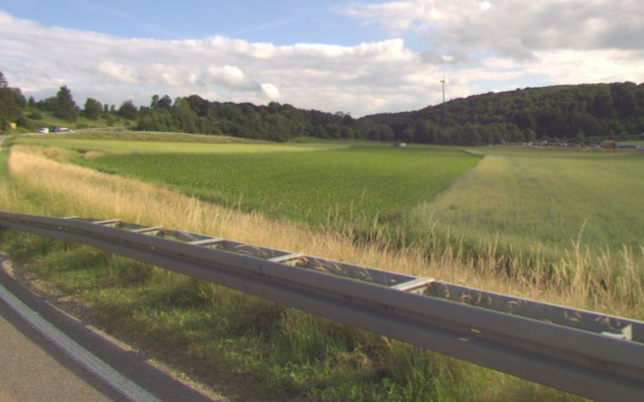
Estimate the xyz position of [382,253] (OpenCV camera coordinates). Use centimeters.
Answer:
(256, 208, 2364)

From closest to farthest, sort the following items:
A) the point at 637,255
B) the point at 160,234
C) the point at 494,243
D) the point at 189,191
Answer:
1. the point at 160,234
2. the point at 494,243
3. the point at 637,255
4. the point at 189,191

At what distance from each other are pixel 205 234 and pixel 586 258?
555 inches

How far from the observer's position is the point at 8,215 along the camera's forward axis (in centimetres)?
1146

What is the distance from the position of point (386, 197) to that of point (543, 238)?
74.2ft

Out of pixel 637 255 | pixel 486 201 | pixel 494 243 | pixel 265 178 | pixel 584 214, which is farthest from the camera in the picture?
pixel 265 178

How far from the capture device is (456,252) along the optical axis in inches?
844

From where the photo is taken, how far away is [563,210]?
3688 centimetres

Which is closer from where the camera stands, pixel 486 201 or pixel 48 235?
pixel 48 235

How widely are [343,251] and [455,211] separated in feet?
46.3

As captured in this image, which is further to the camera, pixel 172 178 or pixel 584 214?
pixel 172 178

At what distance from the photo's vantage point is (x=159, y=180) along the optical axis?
176 feet

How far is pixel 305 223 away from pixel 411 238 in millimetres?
8557

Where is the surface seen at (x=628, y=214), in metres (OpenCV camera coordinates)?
(20.35, 0.93, 36.29)

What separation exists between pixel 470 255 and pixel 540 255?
2541mm

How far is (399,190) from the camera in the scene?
171 ft

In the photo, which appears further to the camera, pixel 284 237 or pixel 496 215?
pixel 496 215

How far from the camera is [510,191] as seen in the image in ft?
157

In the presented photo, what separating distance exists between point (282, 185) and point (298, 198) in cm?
1059

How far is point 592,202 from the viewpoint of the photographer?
4440 centimetres

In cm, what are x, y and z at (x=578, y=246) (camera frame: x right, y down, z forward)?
(1075, 189, 2321)

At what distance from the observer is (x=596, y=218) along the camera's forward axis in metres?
34.1

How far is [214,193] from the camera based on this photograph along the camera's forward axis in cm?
4373
